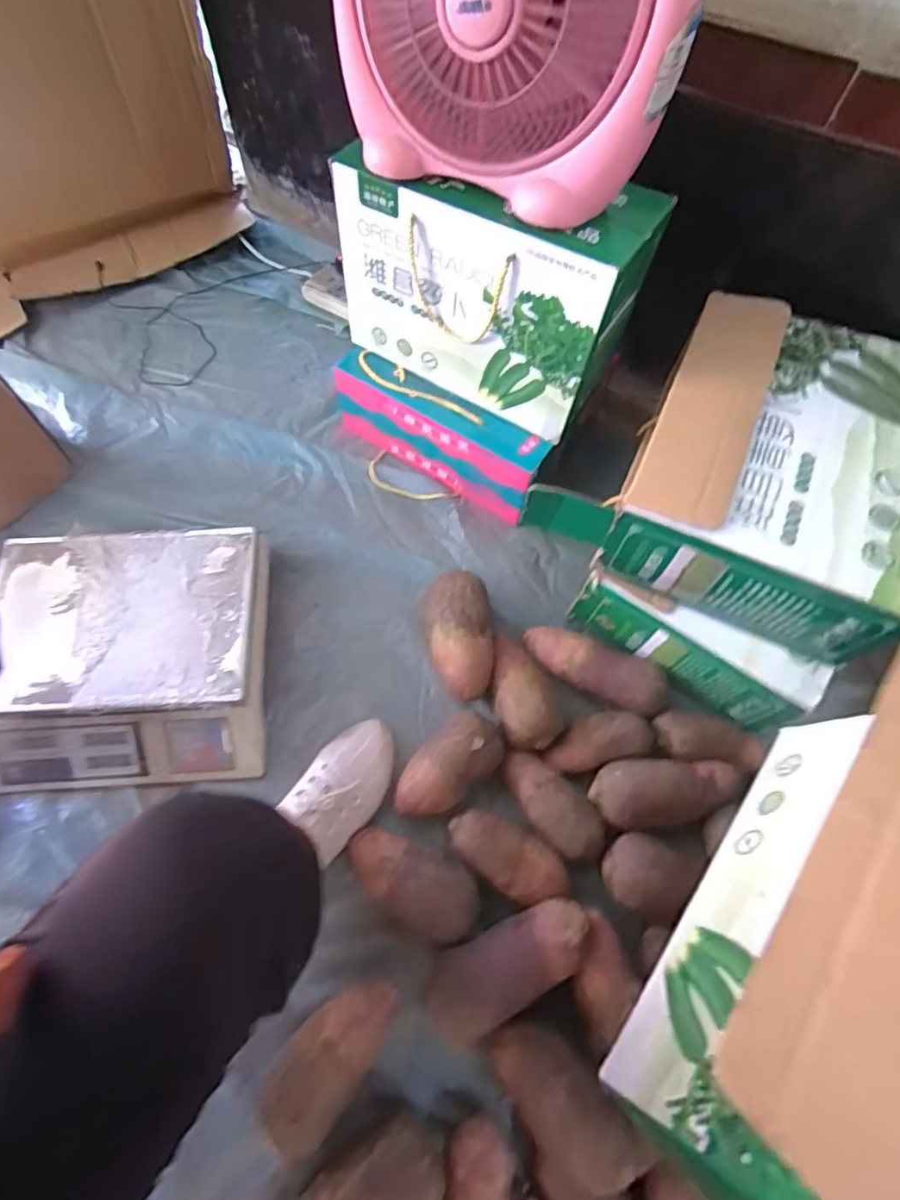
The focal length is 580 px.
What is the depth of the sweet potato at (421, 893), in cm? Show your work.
Edges: (347, 853), (477, 917)
Physical size: about 15.8 cm
Apparent size = sqrt((477 - 347)^2 + (917 - 853)^2) = 145 px
Distance from the camera = focal length * physical size / apparent size = 580 * 15.8 / 145 = 63.2 cm
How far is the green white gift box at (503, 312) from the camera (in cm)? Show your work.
Edges: (331, 160), (640, 288)
Physical size: about 42.3 cm
Apparent size = sqrt((640 - 331)^2 + (288 - 160)^2) = 334 px
Distance from the camera = focal length * physical size / apparent size = 580 * 42.3 / 334 = 73.5 cm
